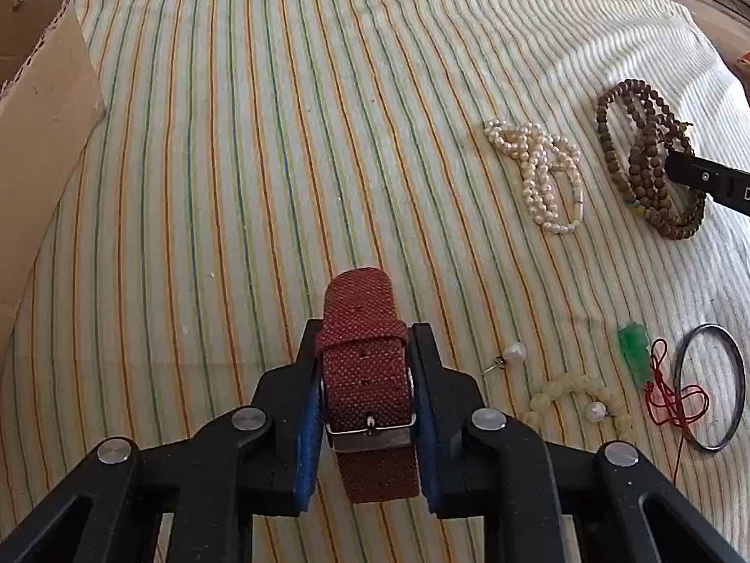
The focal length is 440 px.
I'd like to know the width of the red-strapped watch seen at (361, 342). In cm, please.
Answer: 2.0 cm
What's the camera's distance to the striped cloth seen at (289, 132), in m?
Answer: 0.178 m
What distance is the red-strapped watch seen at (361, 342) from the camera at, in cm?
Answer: 10.3 cm
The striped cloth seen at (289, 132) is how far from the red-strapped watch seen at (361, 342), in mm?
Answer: 104 mm
